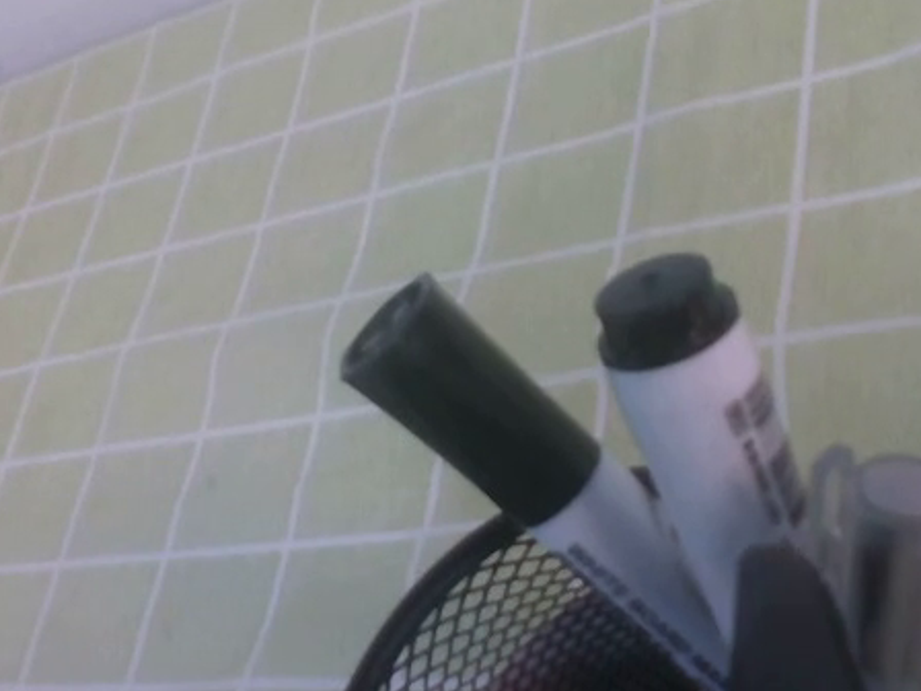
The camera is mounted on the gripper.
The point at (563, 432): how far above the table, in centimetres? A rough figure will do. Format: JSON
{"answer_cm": 12}
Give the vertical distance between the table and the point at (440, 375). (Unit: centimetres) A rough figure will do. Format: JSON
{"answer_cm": 14}
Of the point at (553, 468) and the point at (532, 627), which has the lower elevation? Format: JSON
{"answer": "point at (532, 627)"}
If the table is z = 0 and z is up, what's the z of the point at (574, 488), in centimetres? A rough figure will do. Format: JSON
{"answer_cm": 12}
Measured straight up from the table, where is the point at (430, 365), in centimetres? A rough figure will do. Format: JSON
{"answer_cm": 14}
